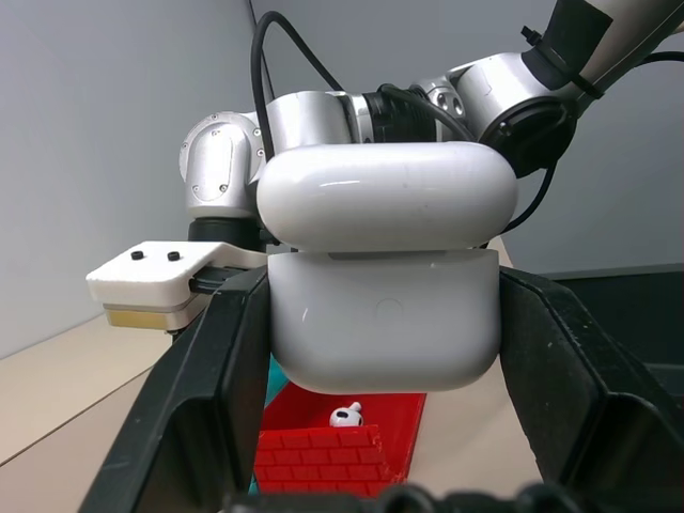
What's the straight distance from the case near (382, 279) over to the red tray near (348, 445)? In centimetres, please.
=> 14cm
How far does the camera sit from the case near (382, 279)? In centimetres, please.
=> 9cm
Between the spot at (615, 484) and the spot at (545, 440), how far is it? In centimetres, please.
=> 1cm
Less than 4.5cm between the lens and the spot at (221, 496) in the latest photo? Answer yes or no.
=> No
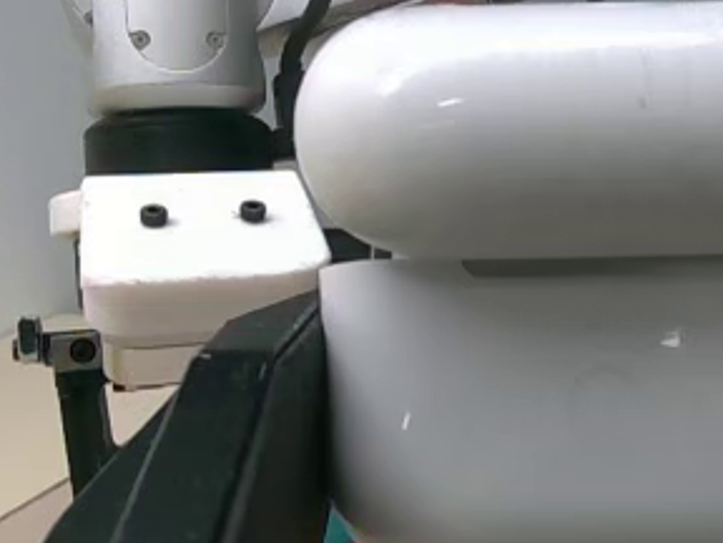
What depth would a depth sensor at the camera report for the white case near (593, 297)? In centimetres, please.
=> 8cm
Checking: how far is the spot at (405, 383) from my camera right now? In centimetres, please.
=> 9cm
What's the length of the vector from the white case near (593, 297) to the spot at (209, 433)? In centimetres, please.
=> 3cm
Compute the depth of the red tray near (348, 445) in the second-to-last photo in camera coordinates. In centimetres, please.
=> 20cm
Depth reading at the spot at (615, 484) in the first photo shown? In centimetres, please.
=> 6cm
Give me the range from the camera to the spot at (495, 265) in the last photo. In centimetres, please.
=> 8cm
